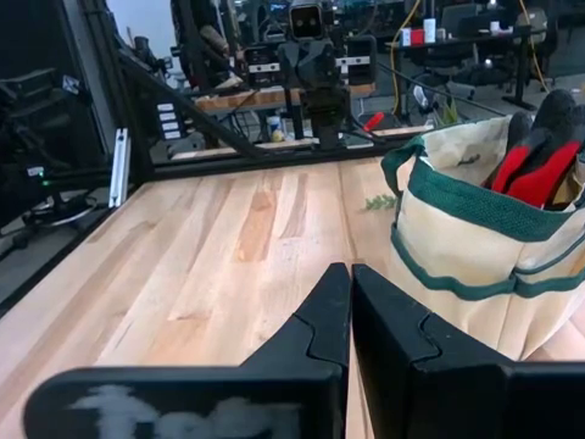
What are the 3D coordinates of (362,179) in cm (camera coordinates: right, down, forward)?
(11.5, -6.5, 64.3)

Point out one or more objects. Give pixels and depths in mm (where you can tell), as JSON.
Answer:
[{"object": "bag", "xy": [503, 255]}, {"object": "black-and-red gloves", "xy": [535, 159], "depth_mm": 274}]

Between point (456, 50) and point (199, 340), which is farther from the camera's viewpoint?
point (456, 50)

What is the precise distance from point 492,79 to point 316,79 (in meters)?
4.589

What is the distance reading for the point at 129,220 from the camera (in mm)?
625

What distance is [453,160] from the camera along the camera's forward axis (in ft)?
1.073

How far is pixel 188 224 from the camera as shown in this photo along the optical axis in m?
0.580

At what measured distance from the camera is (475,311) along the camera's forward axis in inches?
10.14

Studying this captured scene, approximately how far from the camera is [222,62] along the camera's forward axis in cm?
194.2

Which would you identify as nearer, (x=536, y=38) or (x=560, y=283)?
(x=560, y=283)

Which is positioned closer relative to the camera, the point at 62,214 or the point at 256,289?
the point at 256,289

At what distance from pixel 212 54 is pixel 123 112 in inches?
50.81

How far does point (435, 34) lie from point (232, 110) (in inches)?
120.25

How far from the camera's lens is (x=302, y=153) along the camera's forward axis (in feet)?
2.487

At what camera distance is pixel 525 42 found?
407.7 cm

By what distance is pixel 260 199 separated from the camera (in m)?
0.629

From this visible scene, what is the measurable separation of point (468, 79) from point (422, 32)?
2.945 ft

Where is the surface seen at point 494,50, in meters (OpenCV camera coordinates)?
(2.207, -1.848, 4.166)
